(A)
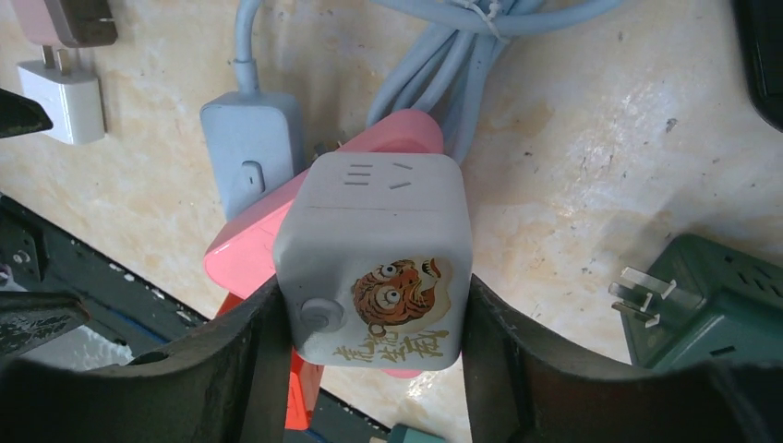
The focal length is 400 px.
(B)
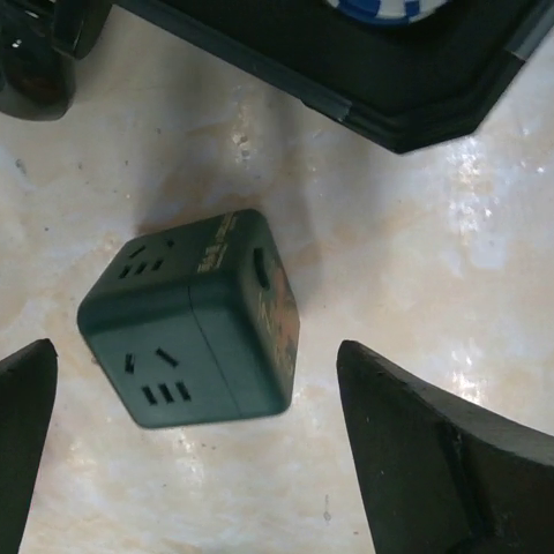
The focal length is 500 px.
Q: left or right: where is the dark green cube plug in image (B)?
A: left
